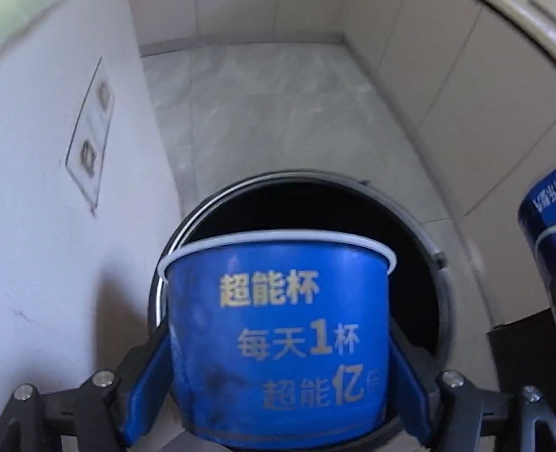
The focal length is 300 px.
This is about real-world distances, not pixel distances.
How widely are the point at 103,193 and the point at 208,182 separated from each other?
2.540 feet

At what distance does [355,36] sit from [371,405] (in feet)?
6.021

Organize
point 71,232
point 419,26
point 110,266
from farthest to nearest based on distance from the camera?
point 419,26 > point 110,266 > point 71,232

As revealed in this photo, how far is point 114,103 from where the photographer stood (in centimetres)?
35.2

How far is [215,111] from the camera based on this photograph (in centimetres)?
124.2

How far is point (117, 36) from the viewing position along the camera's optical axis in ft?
1.138

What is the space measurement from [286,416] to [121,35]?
1.746 feet

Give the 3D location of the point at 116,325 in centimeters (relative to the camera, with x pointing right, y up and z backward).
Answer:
(-17.2, -10.4, -27.4)

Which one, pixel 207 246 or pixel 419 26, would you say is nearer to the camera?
pixel 207 246

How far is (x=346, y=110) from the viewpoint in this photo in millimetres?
1328

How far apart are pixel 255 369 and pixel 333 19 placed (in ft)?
6.316

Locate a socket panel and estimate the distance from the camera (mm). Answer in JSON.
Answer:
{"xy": [91, 131], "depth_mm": 271}

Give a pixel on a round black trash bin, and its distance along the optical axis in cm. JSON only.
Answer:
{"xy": [422, 259], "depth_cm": 24.4}

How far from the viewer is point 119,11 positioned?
1.121 ft

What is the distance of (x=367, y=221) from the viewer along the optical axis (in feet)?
0.840

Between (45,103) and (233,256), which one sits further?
(45,103)

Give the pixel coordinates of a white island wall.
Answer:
[13,224]

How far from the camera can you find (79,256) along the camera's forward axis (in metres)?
0.219

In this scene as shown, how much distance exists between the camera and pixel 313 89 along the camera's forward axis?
4.528 feet

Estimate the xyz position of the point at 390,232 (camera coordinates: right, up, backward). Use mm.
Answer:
(99, -5, -253)

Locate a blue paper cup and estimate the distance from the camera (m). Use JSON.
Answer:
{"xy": [278, 342], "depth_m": 0.069}
